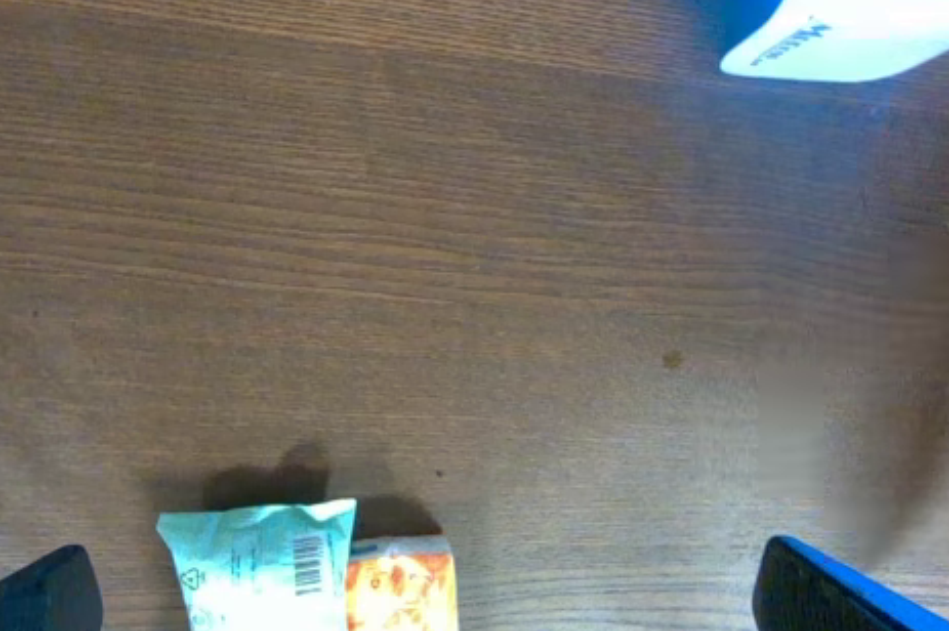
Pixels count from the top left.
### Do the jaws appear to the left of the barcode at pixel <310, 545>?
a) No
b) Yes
a

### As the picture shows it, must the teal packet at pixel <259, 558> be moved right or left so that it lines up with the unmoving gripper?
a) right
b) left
a

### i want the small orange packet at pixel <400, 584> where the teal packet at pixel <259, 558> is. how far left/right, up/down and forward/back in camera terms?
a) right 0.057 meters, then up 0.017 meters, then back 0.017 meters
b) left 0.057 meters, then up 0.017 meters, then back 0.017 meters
b

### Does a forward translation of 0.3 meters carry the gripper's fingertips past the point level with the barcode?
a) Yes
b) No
a

